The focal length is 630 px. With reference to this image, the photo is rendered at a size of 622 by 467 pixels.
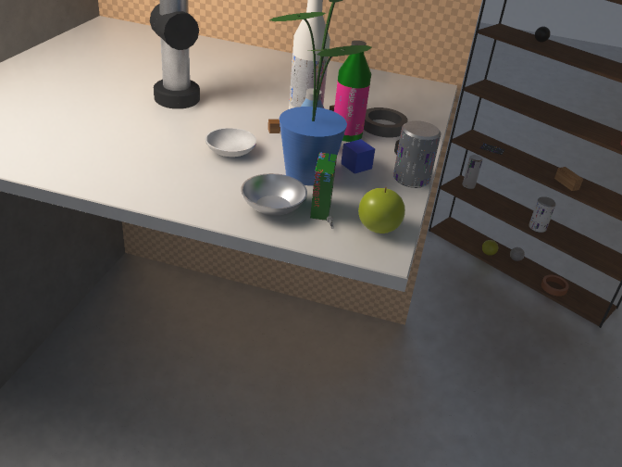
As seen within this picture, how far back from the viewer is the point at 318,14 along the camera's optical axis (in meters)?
1.01

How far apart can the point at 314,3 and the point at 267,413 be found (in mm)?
1143

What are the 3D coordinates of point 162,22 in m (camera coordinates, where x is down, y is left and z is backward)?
(-0.432, 0.304, -1.291)

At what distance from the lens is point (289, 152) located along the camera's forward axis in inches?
45.08

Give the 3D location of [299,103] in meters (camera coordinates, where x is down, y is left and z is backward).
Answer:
(-0.281, 0.025, -1.351)

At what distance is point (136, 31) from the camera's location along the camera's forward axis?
5.838 feet

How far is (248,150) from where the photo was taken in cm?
122.4

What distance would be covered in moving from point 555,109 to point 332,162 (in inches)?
56.55

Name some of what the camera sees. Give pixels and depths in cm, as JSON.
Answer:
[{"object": "block", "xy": [357, 156], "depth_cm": 120.7}, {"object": "bowl", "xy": [230, 142], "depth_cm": 128.1}, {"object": "bottle", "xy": [353, 93], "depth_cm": 127.5}]

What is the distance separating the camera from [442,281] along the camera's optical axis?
7.833 ft

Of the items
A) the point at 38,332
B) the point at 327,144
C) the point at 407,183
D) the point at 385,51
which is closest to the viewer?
the point at 327,144

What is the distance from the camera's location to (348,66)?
125.9cm

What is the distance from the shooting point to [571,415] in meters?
1.90

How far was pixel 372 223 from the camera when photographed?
1035 millimetres

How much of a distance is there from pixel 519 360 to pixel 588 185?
67.4 cm

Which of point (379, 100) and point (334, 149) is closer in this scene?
point (334, 149)

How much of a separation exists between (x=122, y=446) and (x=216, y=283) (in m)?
0.71

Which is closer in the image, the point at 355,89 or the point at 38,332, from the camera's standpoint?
the point at 355,89
